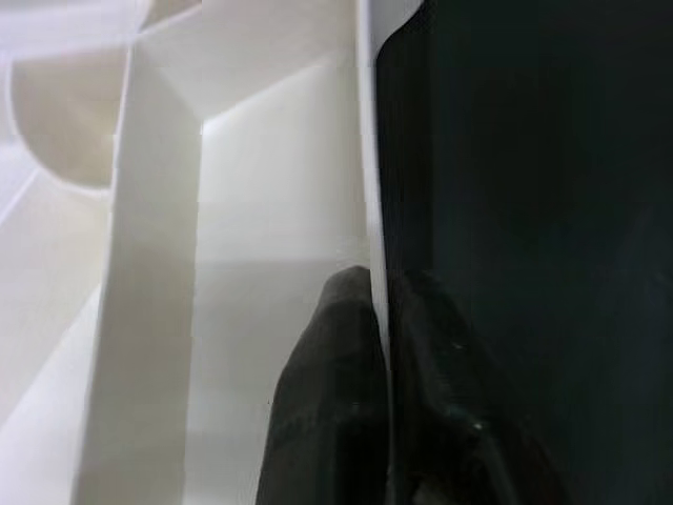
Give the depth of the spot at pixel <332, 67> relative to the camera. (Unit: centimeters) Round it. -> Approximately 13 cm
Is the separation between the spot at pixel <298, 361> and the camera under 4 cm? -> No
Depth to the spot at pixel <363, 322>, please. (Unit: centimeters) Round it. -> Approximately 7 cm
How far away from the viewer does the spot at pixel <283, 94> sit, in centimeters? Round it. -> Approximately 15 cm
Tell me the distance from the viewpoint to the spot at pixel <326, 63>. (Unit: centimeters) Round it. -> Approximately 13 cm
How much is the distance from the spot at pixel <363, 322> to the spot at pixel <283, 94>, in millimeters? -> Approximately 109 mm
